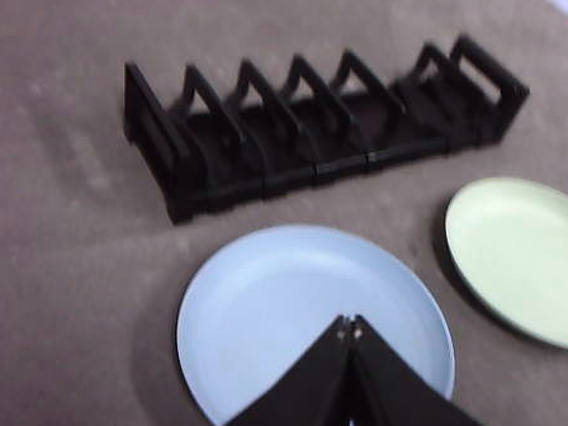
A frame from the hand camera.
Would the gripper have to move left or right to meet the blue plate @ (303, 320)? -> From the hand's current position, the blue plate is to the left.
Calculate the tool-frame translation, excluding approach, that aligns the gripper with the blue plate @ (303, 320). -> In the tool frame, pointing the fingers straight at the blue plate @ (303, 320) calls for a shift of 36 millimeters to the left and 157 millimeters down.
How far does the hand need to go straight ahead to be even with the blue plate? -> The gripper's remaining advance to be level with the blue plate is 282 millimeters.
